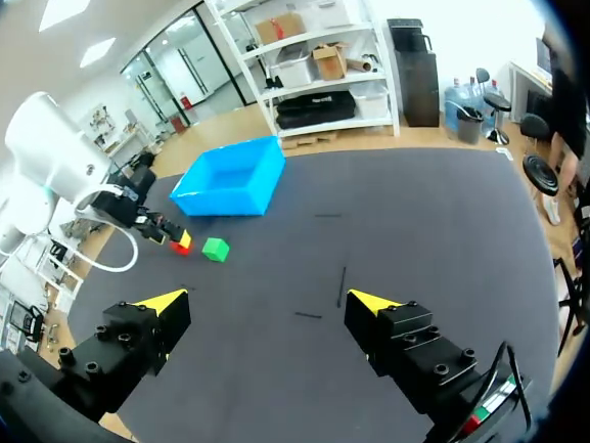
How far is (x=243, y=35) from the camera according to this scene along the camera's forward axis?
235.4cm

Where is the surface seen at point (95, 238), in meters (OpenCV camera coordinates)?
(-3.260, 0.305, 2.431)

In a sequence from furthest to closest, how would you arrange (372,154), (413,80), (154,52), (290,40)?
(154,52), (413,80), (290,40), (372,154)

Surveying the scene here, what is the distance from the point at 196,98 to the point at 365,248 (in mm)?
4366

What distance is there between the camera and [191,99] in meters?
3.393

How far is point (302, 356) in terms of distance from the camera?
8.84 inches

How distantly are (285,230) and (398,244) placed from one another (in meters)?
0.181

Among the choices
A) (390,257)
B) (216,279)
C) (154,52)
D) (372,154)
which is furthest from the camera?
(154,52)

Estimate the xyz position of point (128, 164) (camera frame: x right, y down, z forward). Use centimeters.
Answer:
(-325.4, -114.1, 323.3)

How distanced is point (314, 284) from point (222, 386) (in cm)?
19.3

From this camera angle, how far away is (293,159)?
489 millimetres

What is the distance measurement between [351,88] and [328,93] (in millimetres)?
230

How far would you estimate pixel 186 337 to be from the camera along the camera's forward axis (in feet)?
0.907

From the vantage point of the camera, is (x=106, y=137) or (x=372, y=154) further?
(x=106, y=137)

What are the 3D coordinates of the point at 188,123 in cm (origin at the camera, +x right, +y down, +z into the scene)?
(-212.8, -201.9, 370.7)

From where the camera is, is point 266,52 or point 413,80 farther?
point 266,52

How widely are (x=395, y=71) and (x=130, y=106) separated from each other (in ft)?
15.643

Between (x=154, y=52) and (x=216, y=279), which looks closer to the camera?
(x=216, y=279)

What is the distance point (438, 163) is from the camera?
0.345m

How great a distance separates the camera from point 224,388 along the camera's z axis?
0.213 meters

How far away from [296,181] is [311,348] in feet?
1.025

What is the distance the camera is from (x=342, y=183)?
391 millimetres

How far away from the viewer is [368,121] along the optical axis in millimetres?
1596
